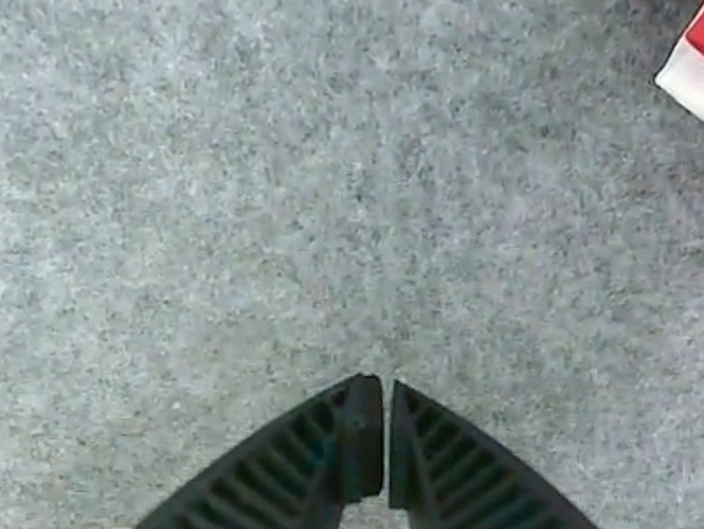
the spot at 308,88/the spot at 120,473 farther from lens: the spot at 120,473
measured depth of the spot at 301,85: 22.4 centimetres
line length the spot at 301,85 to the spot at 120,473: 13.6 centimetres
distance from the spot at 355,174 to the spot at 308,88: 2.7 centimetres
the spot at 355,174 camera range: 23.0 centimetres
distance from camera to the spot at 367,208: 23.3 centimetres
depth at the spot at 387,146: 22.7 centimetres
the spot at 423,280 distance from lens: 23.7 centimetres
